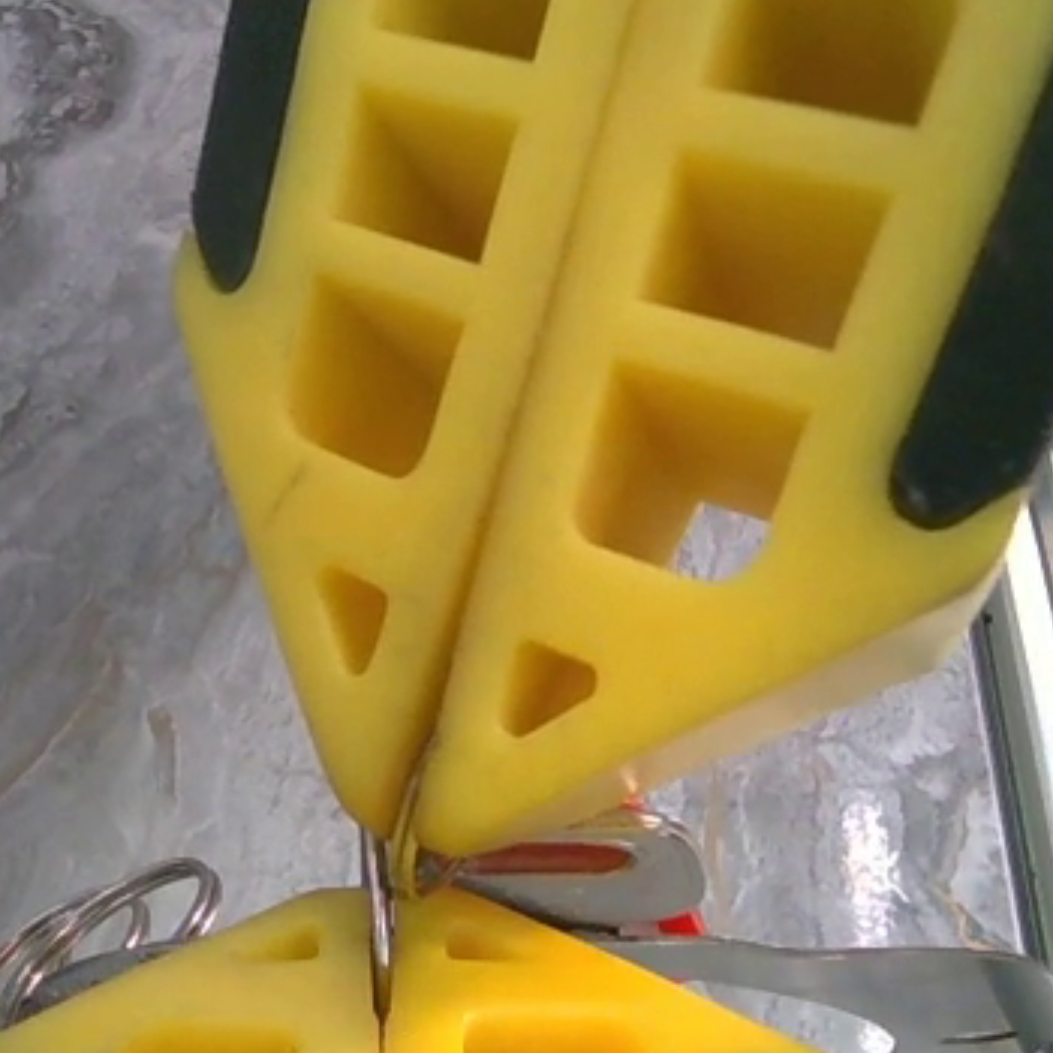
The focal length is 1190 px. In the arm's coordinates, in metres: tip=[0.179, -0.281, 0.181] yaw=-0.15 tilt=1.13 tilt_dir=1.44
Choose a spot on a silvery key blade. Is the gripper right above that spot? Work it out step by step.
Silvery key blade: at (870, 997)
Spot straight below the gripper: (374, 960)
Gap right in the image ≈ 0.047 m
Gap up in the image ≈ 0.004 m
Image right, in the arm's axes = (cos(yaw), sin(yaw)) = (cos(-0.15), sin(-0.15)) = (0.989, -0.149)
Image up, in the arm's axes = (-sin(yaw), cos(yaw)) = (0.149, 0.989)
Move = gap right * image right + gap up * image up = 0.047 * (0.989, -0.149) + 0.004 * (0.149, 0.989) = (0.047, -0.003) m
Target = tip + move = (0.179, -0.281) + (0.047, -0.003) = (0.226, -0.284) m
Length of the move = sqrt(0.047^2 + (-0.003)^2) = 0.047 m
Lined up (within 0.02 m)? 0.047 >= 0.02, so no
